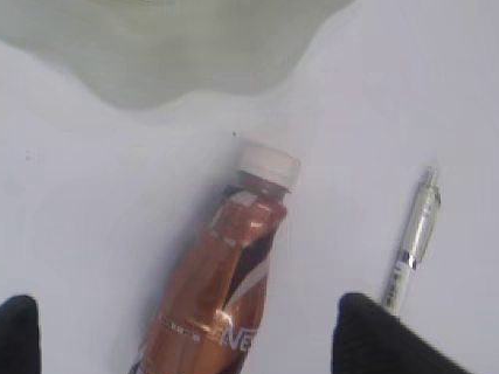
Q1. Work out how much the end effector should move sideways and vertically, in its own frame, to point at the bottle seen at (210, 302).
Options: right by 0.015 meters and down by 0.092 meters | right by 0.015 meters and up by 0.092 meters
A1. right by 0.015 meters and down by 0.092 meters

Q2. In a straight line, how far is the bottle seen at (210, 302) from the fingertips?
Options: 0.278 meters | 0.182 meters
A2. 0.182 meters

